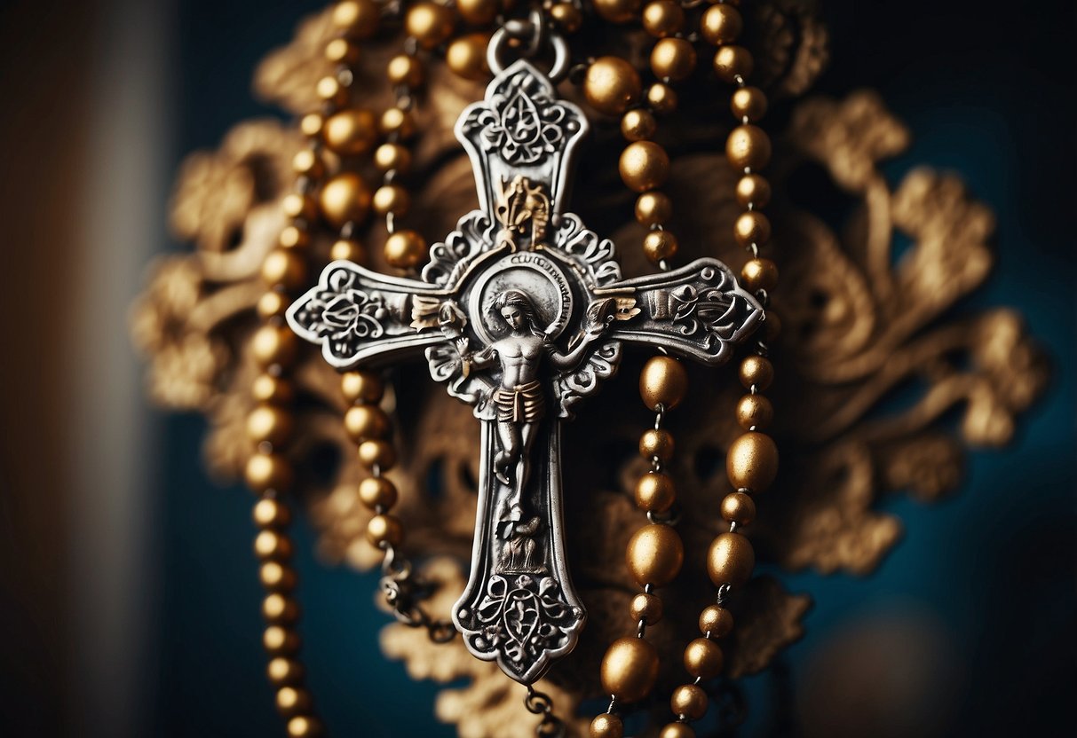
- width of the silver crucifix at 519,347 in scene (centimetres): 4.1
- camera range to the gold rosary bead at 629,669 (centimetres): 12.2
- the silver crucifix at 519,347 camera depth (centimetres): 12.6
